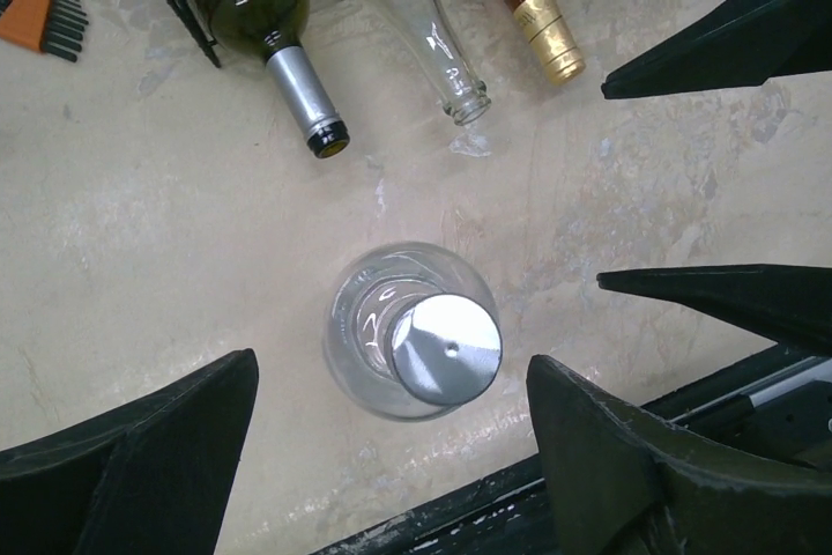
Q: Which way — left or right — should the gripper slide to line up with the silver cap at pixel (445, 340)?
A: Right.
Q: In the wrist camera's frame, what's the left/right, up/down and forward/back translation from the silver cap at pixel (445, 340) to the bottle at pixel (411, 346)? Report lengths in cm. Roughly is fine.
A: 1 cm left, 0 cm down, 0 cm back.
